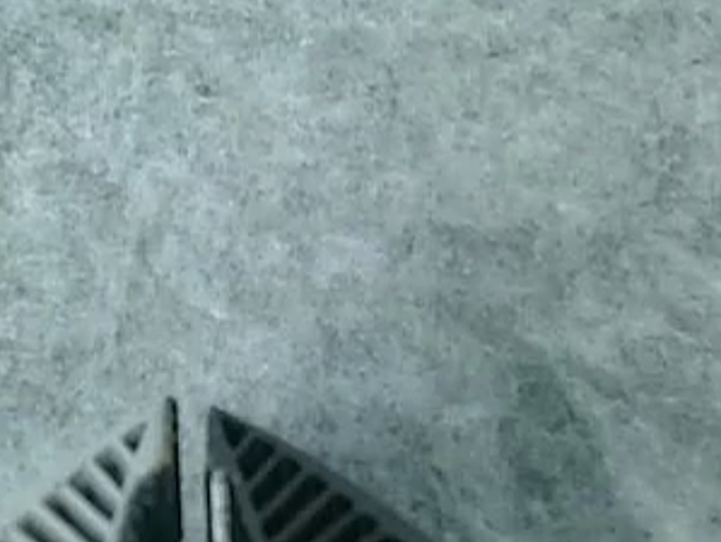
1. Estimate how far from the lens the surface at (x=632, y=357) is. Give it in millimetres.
about 197 mm
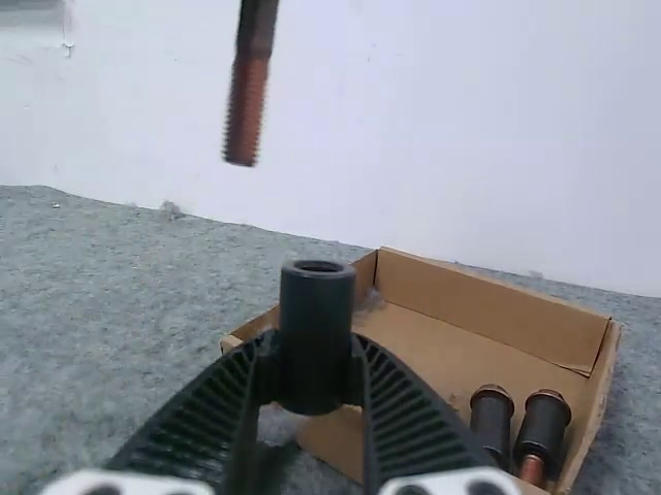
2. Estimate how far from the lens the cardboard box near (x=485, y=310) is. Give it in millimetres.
about 311 mm
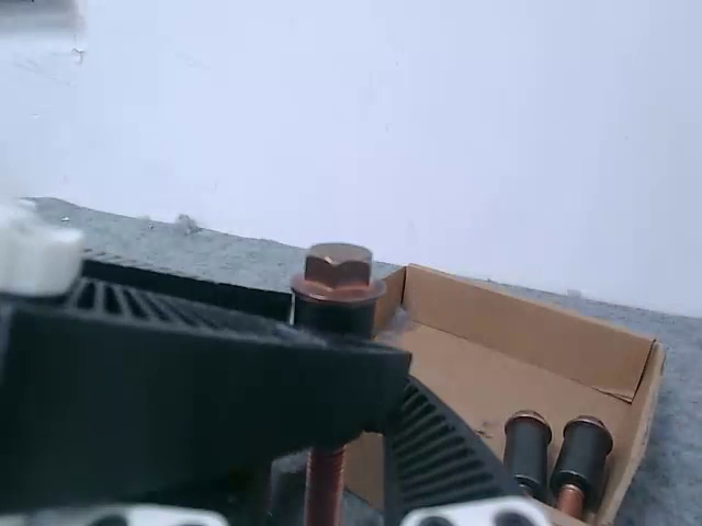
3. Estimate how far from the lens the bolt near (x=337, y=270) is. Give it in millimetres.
about 108 mm
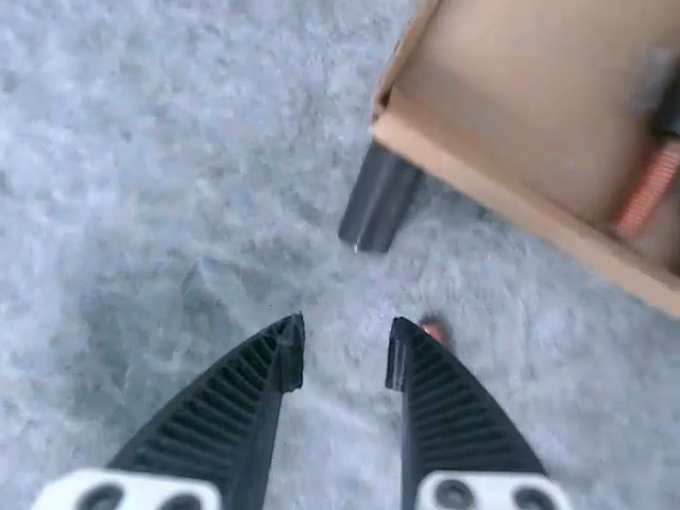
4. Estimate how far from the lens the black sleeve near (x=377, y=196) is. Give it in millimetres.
about 146 mm
